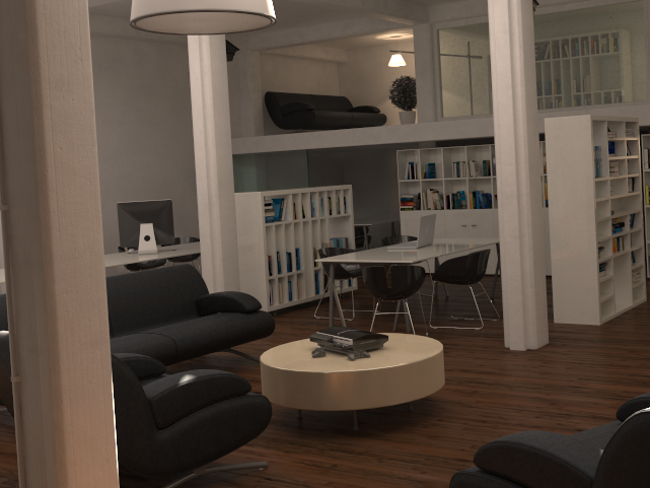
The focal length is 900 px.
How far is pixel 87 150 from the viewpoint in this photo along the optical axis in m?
5.15

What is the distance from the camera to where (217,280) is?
13.0 m

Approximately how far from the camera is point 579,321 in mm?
11547

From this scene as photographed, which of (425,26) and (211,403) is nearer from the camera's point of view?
(211,403)

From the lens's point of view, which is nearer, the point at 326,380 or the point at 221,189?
the point at 326,380

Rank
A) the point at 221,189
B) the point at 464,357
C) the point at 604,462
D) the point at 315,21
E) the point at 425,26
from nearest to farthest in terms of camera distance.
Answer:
1. the point at 604,462
2. the point at 464,357
3. the point at 221,189
4. the point at 425,26
5. the point at 315,21

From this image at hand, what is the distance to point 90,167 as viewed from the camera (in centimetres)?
517

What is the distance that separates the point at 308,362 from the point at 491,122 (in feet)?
31.5

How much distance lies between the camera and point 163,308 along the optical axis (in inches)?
413

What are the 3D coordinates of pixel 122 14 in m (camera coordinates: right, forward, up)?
(-3.84, 17.25, 4.36)

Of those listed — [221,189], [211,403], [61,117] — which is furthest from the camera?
[221,189]

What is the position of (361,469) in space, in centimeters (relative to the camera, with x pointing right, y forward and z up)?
(27, 661, -163)

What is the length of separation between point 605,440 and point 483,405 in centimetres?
315

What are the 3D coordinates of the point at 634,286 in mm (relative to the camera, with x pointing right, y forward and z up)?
(4409, 12571, -614)

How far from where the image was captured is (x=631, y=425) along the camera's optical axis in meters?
3.69

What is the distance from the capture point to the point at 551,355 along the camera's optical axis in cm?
984

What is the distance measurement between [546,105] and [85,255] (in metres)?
12.9

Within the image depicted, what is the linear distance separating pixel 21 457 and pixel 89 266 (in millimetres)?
1115

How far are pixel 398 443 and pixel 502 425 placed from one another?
926mm

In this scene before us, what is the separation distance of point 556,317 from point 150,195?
980cm

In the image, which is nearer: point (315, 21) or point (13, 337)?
point (13, 337)

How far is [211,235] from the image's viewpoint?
12.9m

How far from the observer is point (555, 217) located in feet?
38.0
